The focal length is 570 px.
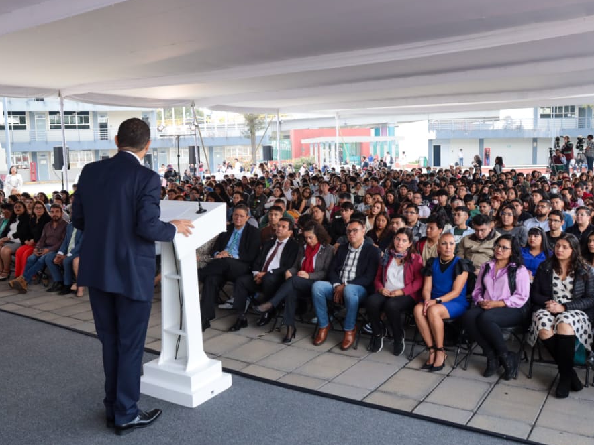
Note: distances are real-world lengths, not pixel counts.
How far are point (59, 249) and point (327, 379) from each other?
428cm

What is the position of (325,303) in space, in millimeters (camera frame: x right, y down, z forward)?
(235, 671, 4739)

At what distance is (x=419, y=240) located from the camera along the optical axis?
4.97m

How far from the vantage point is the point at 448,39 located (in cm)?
860

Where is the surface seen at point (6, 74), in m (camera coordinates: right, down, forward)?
(-5.22, -2.67, 10.61)

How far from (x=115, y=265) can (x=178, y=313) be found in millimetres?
745

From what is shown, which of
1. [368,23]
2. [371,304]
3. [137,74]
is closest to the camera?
[371,304]

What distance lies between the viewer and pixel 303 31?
26.5 ft

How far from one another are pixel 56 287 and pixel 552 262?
17.4 ft

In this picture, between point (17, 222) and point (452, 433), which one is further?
point (17, 222)

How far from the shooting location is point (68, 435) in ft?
10.1

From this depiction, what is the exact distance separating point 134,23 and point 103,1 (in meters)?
1.55

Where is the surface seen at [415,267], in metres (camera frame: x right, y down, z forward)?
(0.93, 0.35, 4.47)

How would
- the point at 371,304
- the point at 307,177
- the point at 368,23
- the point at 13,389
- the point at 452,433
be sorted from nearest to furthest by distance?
the point at 452,433 < the point at 13,389 < the point at 371,304 < the point at 368,23 < the point at 307,177

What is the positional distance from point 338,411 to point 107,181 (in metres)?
1.81

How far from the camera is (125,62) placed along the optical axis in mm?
10173

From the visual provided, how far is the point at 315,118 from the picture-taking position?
29.1 m

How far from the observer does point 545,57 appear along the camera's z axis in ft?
34.5

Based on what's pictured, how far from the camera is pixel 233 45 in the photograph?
9057 mm

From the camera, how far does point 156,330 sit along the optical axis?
5091mm

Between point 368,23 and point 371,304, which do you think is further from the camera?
point 368,23

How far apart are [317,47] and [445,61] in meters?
2.68

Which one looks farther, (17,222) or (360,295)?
(17,222)
